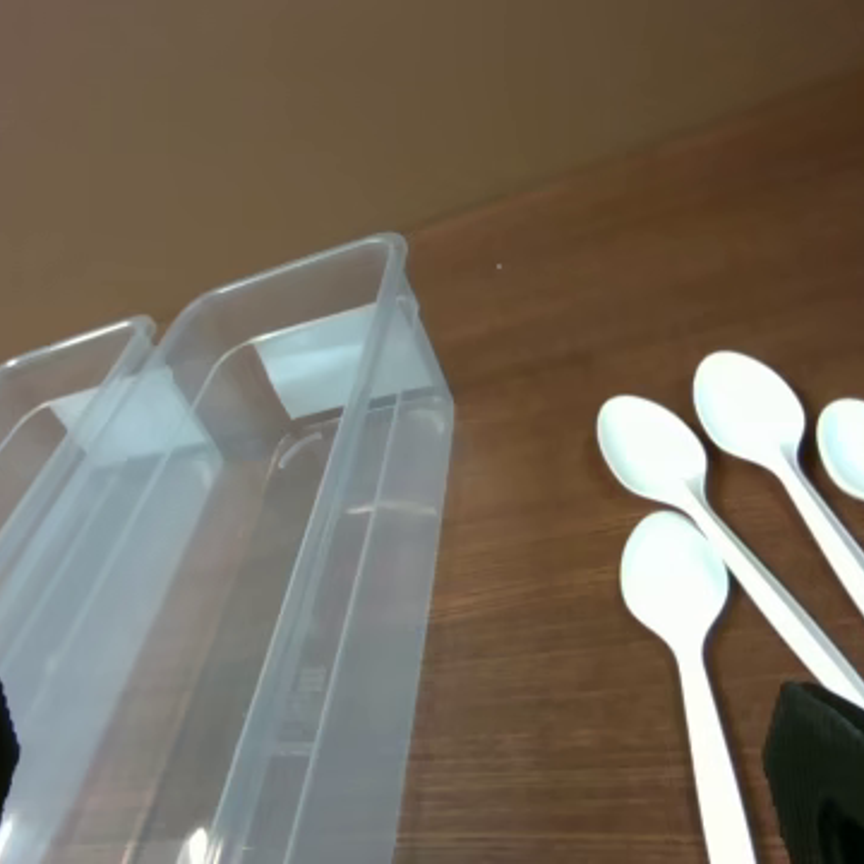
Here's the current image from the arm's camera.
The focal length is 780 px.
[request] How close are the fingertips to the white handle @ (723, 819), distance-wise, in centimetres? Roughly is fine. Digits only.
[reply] 17
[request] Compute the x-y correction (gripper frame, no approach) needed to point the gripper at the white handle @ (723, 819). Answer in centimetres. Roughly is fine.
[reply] 9 to the right, 12 down
